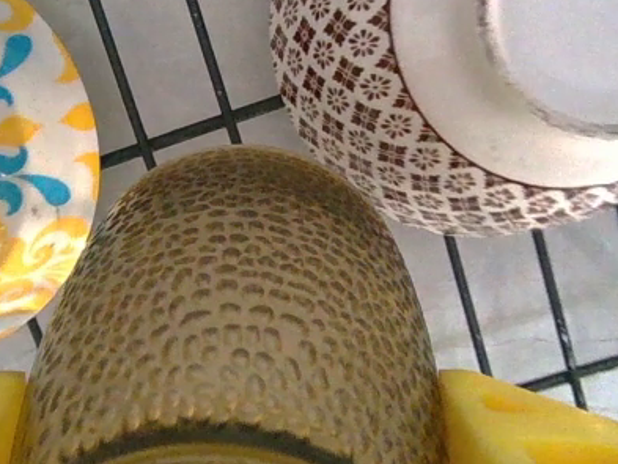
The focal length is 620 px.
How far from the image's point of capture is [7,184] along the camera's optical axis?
134 millimetres

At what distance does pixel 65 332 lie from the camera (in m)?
0.081

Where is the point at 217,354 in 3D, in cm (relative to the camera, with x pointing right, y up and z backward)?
(-1.1, -1.4, -7.1)

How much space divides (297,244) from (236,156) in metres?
0.029

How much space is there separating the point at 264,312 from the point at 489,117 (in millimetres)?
69

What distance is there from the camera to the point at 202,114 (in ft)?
0.638

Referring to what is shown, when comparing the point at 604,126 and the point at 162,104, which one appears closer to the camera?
the point at 604,126

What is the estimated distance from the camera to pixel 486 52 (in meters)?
0.115

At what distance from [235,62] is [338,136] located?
59 millimetres

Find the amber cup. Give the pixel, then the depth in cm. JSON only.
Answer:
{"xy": [235, 334], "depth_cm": 7.4}

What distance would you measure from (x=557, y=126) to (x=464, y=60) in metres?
0.021

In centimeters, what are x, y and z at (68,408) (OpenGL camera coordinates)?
(-2.8, -2.1, -7.1)

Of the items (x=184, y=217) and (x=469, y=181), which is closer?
(x=184, y=217)

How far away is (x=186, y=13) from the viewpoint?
0.613 feet

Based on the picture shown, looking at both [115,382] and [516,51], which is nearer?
[115,382]

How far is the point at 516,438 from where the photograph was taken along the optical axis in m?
0.076

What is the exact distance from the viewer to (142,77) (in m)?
0.190

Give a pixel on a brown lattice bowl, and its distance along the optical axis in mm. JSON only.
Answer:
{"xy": [518, 18], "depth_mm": 114}

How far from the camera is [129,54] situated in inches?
7.39
